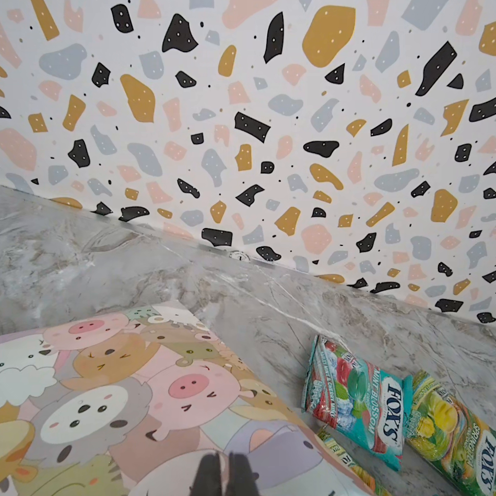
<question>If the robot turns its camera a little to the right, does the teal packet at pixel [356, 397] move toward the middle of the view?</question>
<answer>yes</answer>
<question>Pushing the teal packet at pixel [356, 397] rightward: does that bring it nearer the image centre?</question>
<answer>no</answer>
